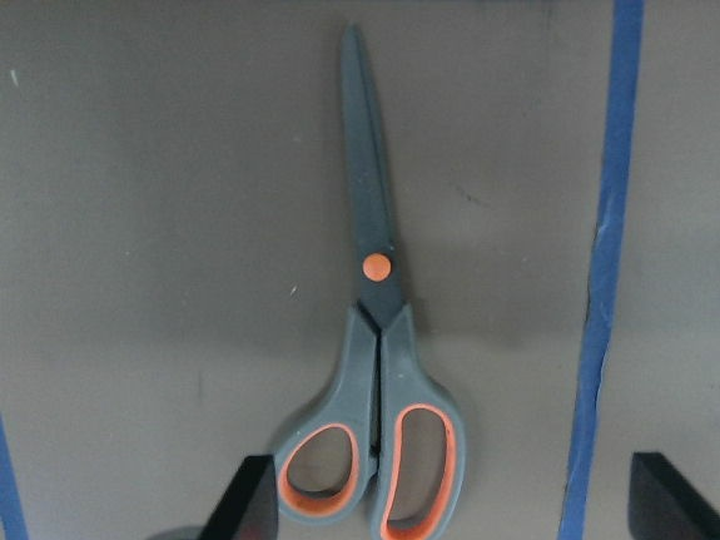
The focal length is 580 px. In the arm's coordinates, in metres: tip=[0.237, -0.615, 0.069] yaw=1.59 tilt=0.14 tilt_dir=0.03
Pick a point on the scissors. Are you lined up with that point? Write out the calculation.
Scissors: at (382, 385)
Where the gripper would land: (436, 413)
Gap right in the image ≈ -0.020 m
Gap up in the image ≈ 0.012 m
Image right, in the arm's axes = (cos(yaw), sin(yaw)) = (cos(1.59), sin(1.59)) = (-0.019, 1.000)
Image up, in the arm's axes = (-sin(yaw), cos(yaw)) = (-1.000, -0.019)
Move = gap right * image right + gap up * image up = -0.020 * (-0.019, 1.000) + 0.012 * (-1.000, -0.019) = (-0.012, -0.020) m
Target = tip + move = (0.237, -0.615) + (-0.012, -0.020) = (0.225, -0.635) m
Distance to move = sqrt((-0.012)^2 + (-0.020)^2) = 0.023 m
Lined up (within 0.02 m)? 0.023 >= 0.02, so no
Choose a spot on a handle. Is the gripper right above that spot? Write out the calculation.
Handle: at (346, 410)
Where the gripper would land: (436, 413)
Gap right in the image ≈ -0.034 m
Gap up in the image ≈ 0.004 m
Image right, in the arm's axes = (cos(yaw), sin(yaw)) = (cos(1.59), sin(1.59)) = (-0.019, 1.000)
Image up, in the arm's axes = (-sin(yaw), cos(yaw)) = (-1.000, -0.019)
Move = gap right * image right + gap up * image up = -0.034 * (-0.019, 1.000) + 0.004 * (-1.000, -0.019) = (-0.003, -0.034) m
Target = tip + move = (0.237, -0.615) + (-0.003, -0.034) = (0.234, -0.649) m
Distance to move = sqrt((-0.003)^2 + (-0.034)^2) = 0.034 m
Lined up (within 0.02 m)? 0.034 >= 0.02, so no
